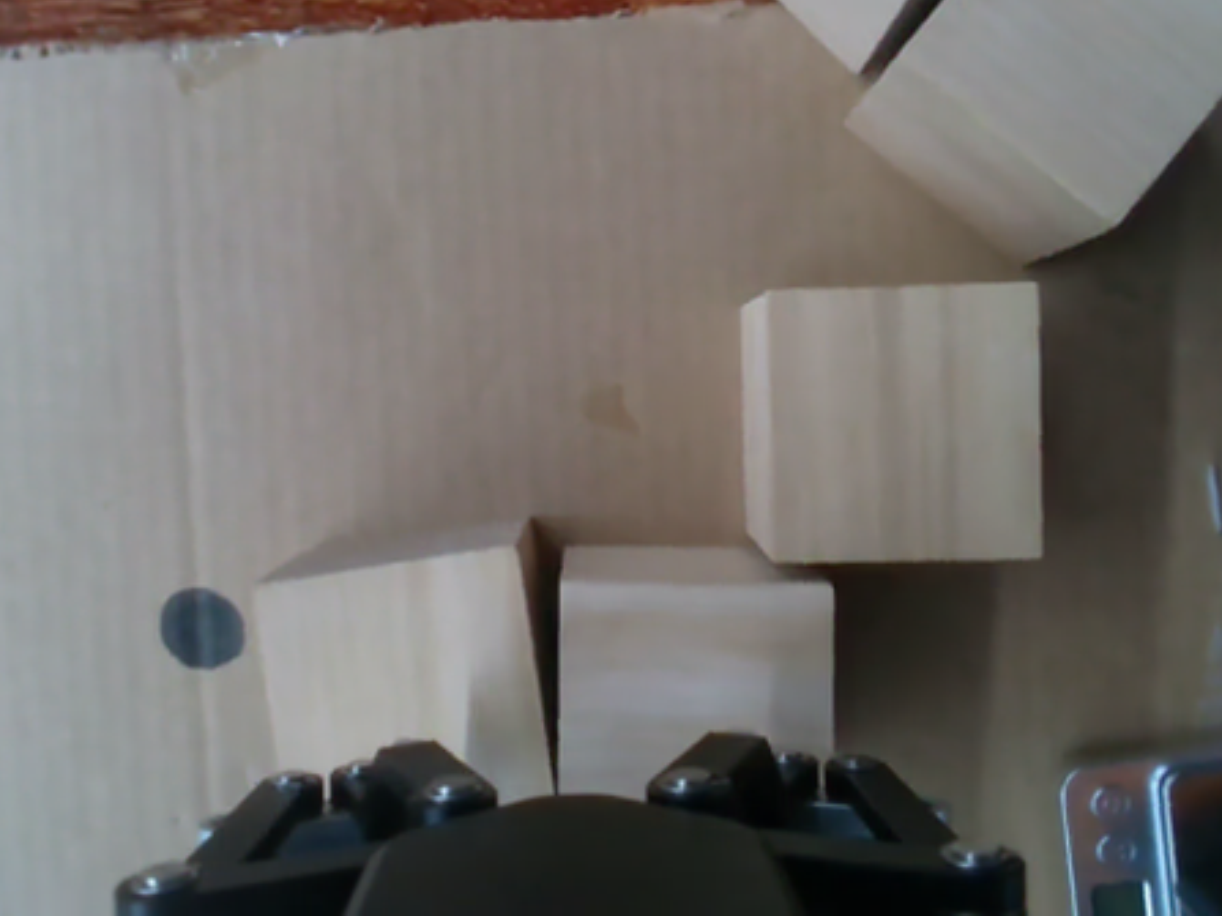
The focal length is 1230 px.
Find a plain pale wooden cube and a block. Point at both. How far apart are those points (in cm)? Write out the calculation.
Plain pale wooden cube: at (892, 370), depth ≈ 26.9 cm
Block: at (698, 630), depth ≈ 27.2 cm
Difference in the image plane ≈ 7.1 cm
Depth difference = 27.2 - 26.9 = 0.3 cm
Straight-line distance = √(difference in the image plane² + depth difference²) = √(7.1² + 0.3²) = 7.1 cm
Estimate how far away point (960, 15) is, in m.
0.270
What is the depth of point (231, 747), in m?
0.331
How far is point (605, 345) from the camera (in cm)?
32.9
